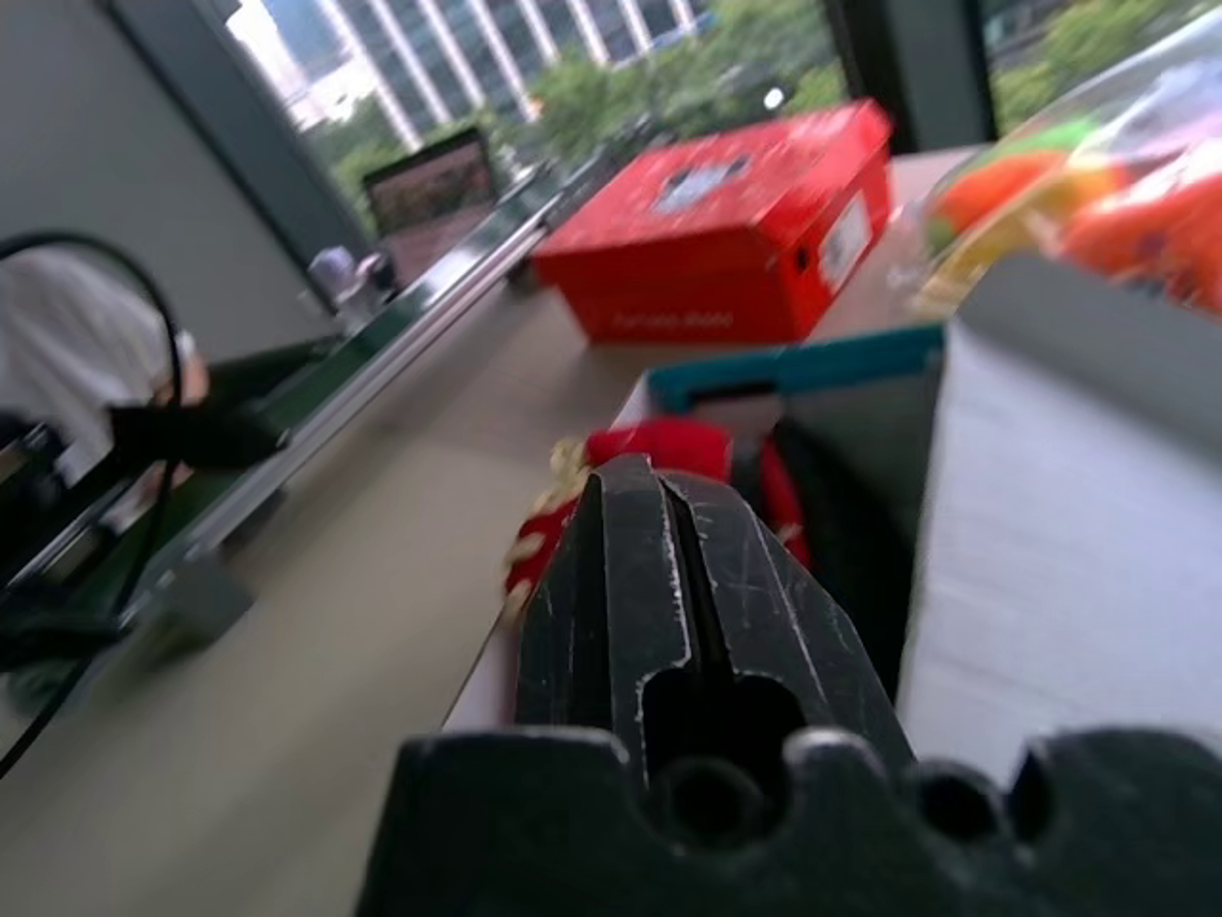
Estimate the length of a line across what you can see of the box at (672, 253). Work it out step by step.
Real span: about 26.5 cm
Edges: (548, 280), (890, 208)
Span in the image = sqrt((890 - 548)^2 + (280 - 208)^2) = 349 px
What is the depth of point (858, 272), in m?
0.535
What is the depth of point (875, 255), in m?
0.539
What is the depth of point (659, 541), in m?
0.074
